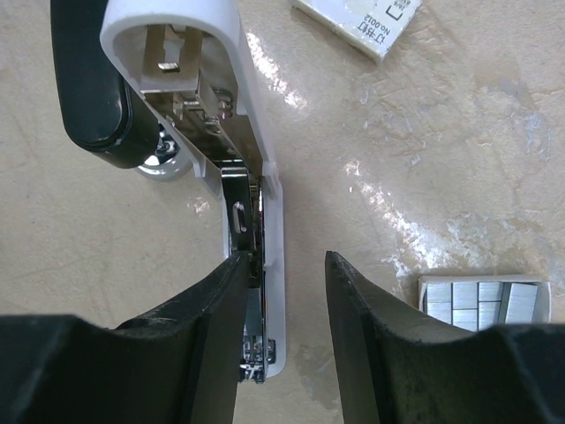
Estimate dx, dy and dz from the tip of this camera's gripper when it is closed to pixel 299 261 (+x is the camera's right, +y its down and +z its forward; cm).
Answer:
(0.7, 0.5, 3.2)

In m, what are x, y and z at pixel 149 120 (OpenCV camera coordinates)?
(-0.055, -0.038, 0.136)

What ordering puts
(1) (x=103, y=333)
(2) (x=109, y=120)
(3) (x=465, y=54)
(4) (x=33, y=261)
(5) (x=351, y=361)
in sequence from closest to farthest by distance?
(1) (x=103, y=333) < (5) (x=351, y=361) < (2) (x=109, y=120) < (3) (x=465, y=54) < (4) (x=33, y=261)

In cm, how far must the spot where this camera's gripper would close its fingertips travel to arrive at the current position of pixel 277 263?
3.1

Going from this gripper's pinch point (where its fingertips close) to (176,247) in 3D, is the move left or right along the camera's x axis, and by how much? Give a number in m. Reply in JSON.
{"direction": "left", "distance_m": 0.059}

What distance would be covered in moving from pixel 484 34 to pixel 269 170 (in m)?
0.125

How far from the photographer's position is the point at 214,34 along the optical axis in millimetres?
67

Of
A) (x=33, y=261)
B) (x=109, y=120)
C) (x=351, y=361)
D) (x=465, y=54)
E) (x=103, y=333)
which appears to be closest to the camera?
(x=103, y=333)

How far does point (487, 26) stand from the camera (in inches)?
6.51

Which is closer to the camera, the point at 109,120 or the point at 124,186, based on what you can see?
the point at 109,120

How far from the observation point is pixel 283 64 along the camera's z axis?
0.174 m

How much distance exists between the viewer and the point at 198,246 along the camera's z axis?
18.4 centimetres

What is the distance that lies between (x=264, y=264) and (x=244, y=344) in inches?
1.51

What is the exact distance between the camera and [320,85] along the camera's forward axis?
173mm

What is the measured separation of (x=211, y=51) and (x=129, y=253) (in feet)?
0.474

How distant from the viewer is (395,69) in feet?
0.558

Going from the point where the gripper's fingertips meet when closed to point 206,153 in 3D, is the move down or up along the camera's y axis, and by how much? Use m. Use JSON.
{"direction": "up", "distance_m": 0.040}

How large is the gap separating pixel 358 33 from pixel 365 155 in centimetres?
5.6

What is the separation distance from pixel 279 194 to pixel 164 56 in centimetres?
10.6

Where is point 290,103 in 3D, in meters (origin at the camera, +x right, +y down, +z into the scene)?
(0.000, -0.057, 0.175)

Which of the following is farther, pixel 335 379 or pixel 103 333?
pixel 335 379

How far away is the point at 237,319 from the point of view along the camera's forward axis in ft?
0.371

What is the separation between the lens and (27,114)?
0.185m

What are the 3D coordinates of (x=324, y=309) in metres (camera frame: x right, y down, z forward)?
(0.018, 0.048, 0.182)

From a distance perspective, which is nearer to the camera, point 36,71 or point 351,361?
point 351,361

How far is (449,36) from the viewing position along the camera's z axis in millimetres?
167

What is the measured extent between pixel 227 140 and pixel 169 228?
0.309 ft
